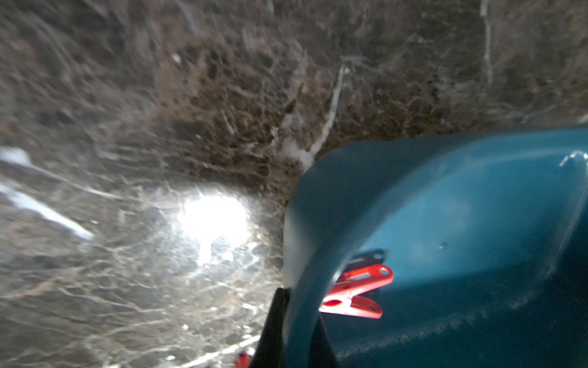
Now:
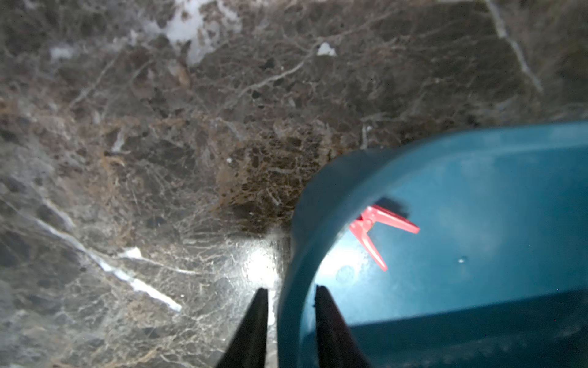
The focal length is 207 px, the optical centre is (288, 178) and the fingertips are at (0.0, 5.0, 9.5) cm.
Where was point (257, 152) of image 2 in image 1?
[216, 59]
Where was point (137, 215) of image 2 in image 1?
[22, 102]
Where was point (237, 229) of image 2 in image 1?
[178, 152]
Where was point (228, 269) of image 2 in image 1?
[160, 198]
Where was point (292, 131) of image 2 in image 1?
[264, 45]
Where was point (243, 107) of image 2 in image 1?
out of view
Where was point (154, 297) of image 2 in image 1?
[51, 220]
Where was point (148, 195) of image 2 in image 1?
[41, 75]
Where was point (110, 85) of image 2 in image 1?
out of view
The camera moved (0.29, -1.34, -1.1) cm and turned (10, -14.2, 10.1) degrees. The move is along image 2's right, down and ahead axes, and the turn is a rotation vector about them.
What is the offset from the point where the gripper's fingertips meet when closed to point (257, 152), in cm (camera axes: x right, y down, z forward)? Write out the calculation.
Match in image 1: (216, 59)
Lens distortion: small, but non-square pixels can throw off triangulation
Depth by eye ≈ 10.8 cm
Right of the camera = (x - centre x) · depth / focal length = (257 - 288) · 10.8 / 207 = -1.6 cm
Down from the camera = (y - centre y) · depth / focal length = (152 - 178) · 10.8 / 207 = -1.4 cm
From the fingertips = (right, down, depth) - fingertips = (-1.6, -1.4, 10.8) - (0.0, 5.0, 9.5) = (-1.6, -6.4, 1.3) cm
Between the fingers? no
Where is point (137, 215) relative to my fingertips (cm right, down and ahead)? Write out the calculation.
Match in image 1: (22, 102)
Lens distortion: small, but non-square pixels can throw off triangulation
Depth by eye ≈ 10.8 cm
Right of the camera = (x - centre x) · depth / focal length = (137 - 288) · 10.8 / 207 = -7.9 cm
Down from the camera = (y - centre y) · depth / focal length = (215 - 178) · 10.8 / 207 = 1.9 cm
From the fingertips = (right, down, depth) - fingertips = (-7.9, 1.9, 10.8) - (0.0, 5.0, 9.5) = (-7.9, -3.1, 1.3) cm
Between the fingers? no
